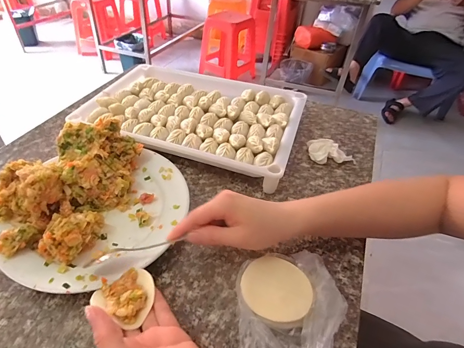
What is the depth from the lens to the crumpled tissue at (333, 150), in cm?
50.4
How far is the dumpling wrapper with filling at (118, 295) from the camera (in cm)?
30.5
